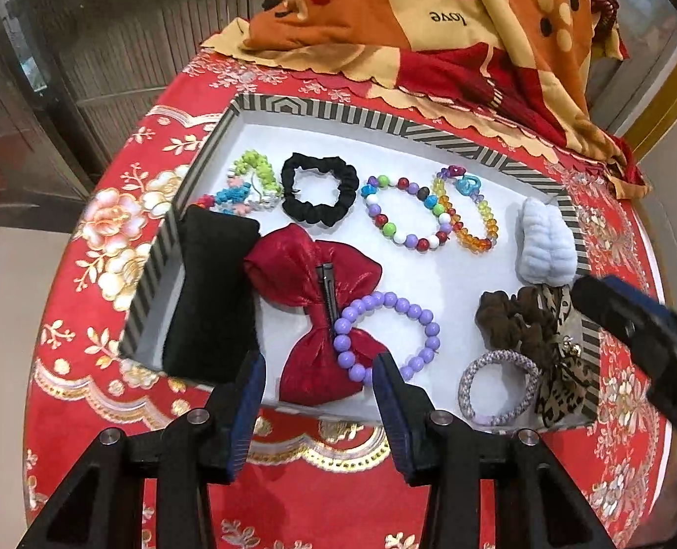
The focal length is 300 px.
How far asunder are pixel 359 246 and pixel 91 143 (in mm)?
1128

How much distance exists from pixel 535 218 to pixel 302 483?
262 mm

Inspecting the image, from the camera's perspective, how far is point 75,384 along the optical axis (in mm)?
140

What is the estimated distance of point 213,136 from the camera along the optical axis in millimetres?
198

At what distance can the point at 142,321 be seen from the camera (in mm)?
149

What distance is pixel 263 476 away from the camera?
146mm

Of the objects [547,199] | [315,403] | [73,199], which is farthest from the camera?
[73,199]

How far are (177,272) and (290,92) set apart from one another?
9.04 inches

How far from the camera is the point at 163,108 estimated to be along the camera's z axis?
0.783ft

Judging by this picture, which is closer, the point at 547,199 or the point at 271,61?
the point at 547,199

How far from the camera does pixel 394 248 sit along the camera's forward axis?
0.216m

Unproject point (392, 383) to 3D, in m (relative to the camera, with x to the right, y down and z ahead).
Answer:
(0.019, 0.037, 0.098)

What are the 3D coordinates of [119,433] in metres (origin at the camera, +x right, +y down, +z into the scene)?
(-0.061, 0.045, 0.060)

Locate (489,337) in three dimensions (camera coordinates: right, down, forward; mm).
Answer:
(107, 43, 193)

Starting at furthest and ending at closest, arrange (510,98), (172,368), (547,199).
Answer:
(510,98) → (547,199) → (172,368)

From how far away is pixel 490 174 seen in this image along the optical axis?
25.6 centimetres

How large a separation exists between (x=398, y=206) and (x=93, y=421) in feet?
0.905

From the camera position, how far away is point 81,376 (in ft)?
0.474

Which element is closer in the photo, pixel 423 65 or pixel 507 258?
pixel 507 258

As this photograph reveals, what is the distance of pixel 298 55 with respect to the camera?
0.301 metres

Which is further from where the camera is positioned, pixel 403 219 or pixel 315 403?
pixel 403 219

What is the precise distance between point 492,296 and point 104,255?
11.37 inches

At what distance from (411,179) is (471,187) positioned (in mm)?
57
